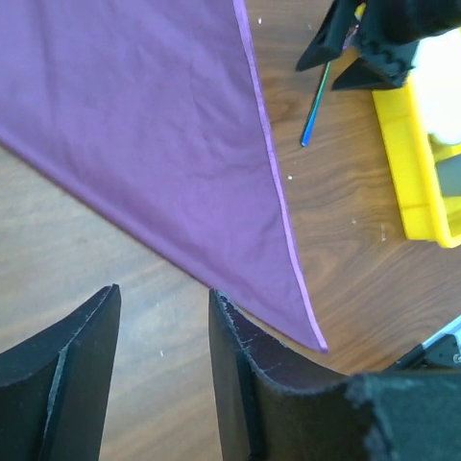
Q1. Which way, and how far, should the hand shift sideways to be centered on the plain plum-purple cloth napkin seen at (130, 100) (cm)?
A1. My estimate is 4.3 cm left.

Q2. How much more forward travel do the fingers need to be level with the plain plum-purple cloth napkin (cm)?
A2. Approx. 26.1 cm.

